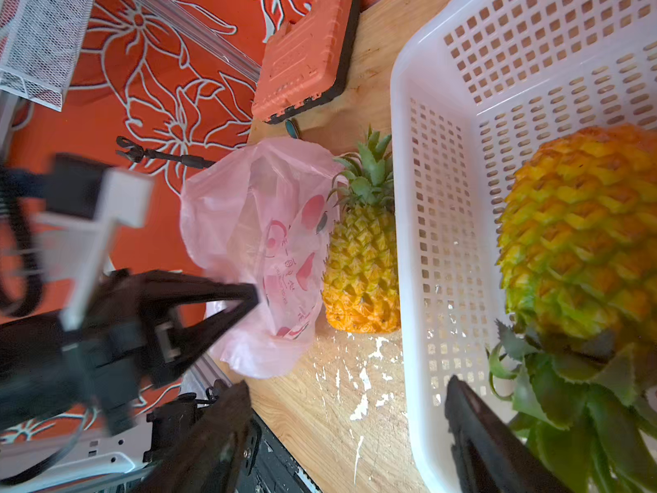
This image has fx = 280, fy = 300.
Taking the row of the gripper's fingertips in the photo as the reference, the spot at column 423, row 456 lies below it.
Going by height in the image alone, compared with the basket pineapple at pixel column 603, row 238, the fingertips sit lower.
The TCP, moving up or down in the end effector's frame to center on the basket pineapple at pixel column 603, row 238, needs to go 27 mm up.
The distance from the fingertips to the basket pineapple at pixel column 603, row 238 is 142 mm.
